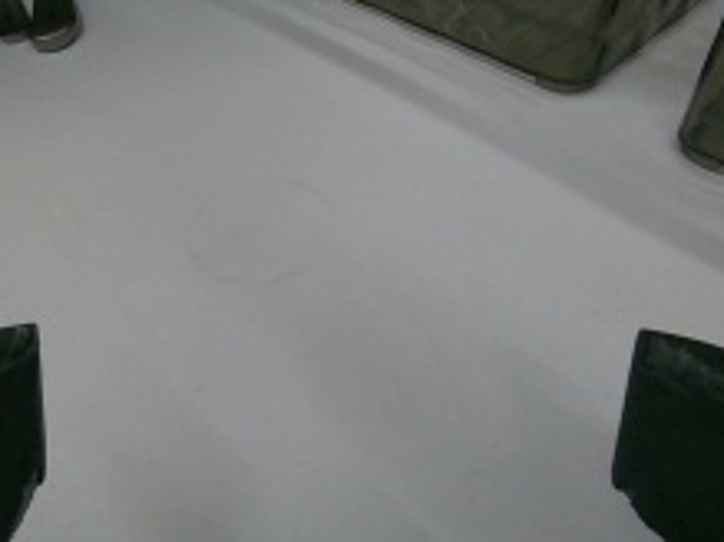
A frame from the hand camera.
Distance between point [388, 150] and the counter at [302, 272] please
In cm, please. 5.1
camera-to-point [623, 77] minus camera-to-counter at [302, 272] in cm? 4.9
Compute the norm of the vector from point [84, 44] to point [494, 34]. In cm, please. 14.3
If I'm looking through this camera, how far away is point [583, 133] in cm? 21.0
Can you estimate how far point [269, 252] is from point [623, 77] in cm? 12.1
How far back from the lens is point [84, 44] in cm? 25.4
